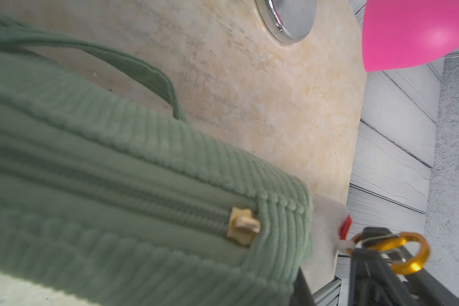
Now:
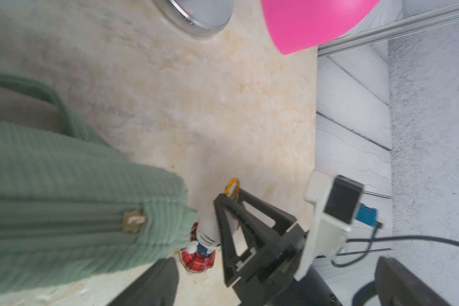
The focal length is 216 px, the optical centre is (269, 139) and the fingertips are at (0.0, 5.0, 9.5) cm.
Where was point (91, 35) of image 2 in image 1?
[220, 40]
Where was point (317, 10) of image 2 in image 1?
[409, 43]
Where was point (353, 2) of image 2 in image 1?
[442, 40]
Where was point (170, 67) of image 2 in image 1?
[263, 69]
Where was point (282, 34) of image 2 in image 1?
[374, 58]
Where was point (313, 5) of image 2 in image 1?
[407, 39]
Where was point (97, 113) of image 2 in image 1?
[216, 102]
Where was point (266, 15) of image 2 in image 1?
[364, 40]
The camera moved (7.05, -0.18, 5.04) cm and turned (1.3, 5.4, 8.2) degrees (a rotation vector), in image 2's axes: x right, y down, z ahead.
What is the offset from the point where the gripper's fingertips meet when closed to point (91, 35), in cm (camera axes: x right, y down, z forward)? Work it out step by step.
In image 1: (220, 40)
Lens distortion: small
Corrected for the turn = (220, 40) rotated by (-1.3, -5.4, -8.2) degrees = (185, 53)
Parallax in x = 185 - 91 = 94 px
Pixels from centre = 185 - 269 = -84 px
Depth = (focal length * move right - pixels from centre * move ahead) / parallax = (216 * 7.05 - (-84) * 5.04) / 94 = (1522.8 - (-423.36)) / 94 = 1946.16 / 94 = 20.7 cm
Right of the camera: about -17.1 cm
Down from the camera: about -9.4 cm
Offset = (right, down, depth) - fingertips = (-17.1, -9.4, 20.7) - (0.0, 5.0, 9.5) = (-17.1, -14.4, 11.2) cm
Between the fingers? no
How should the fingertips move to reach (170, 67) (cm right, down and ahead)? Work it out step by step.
In image 1: (263, 69)
Lens distortion: small
Corrected for the turn = (263, 69) rotated by (-1.3, -5.4, -8.2) degrees = (233, 77)
Parallax in x = 233 - 170 = 63 px
Pixels from centre = 233 - 269 = -36 px
Depth = (focal length * move right - pixels from centre * move ahead) / parallax = (216 * 7.05 - (-36) * 5.04) / 63 = (1522.8 - (-181.44)) / 63 = 1704.24 / 63 = 27.1 cm
Right of the camera: about -12.3 cm
Down from the camera: about -8.5 cm
Offset = (right, down, depth) - fingertips = (-12.3, -8.5, 27.1) - (0.0, 5.0, 9.5) = (-12.3, -13.5, 17.6) cm
Between the fingers? no
